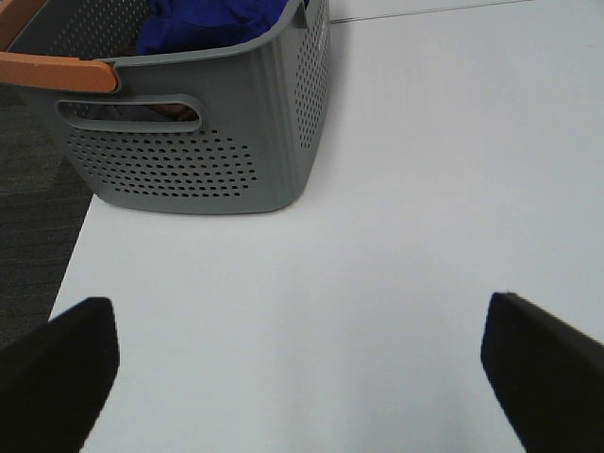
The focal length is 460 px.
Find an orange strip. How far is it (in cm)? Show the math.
Pixel: (57, 71)
Edge pixels: (57, 89), (59, 57)
Size in pixels = √((59 − 57)² + (89 − 57)²) = 32 px
Physical size ≈ 2.4 cm
Depth = focal length × physical size / size in pixels = 460 × 2.4 / 32 = 34.5 cm
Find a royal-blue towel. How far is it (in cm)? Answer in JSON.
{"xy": [212, 19], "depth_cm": 53.6}
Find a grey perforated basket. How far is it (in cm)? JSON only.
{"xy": [209, 142], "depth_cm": 38.7}
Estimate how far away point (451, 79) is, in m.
0.573
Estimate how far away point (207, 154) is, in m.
0.399
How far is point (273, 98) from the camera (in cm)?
36.5
